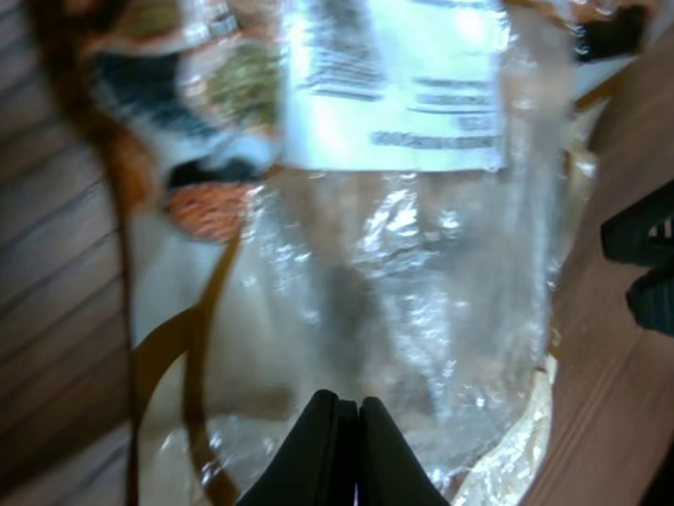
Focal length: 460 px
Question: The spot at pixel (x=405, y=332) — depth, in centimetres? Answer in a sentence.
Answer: Seen from the camera, the spot at pixel (x=405, y=332) lies at a depth of 12.6 centimetres.

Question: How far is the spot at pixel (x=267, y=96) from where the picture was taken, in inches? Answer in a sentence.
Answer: From the lens, the spot at pixel (x=267, y=96) is about 3.6 inches away.

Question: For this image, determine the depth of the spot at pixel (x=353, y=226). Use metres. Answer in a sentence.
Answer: From where the picture was taken, the spot at pixel (x=353, y=226) is about 0.112 metres away.

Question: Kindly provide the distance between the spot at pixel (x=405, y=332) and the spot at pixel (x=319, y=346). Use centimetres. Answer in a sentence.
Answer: Taking depth into account, the spot at pixel (x=405, y=332) and the spot at pixel (x=319, y=346) are 2.9 centimetres apart.

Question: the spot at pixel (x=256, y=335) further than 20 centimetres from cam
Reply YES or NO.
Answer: NO

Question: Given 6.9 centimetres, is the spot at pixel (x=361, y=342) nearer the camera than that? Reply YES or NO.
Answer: NO

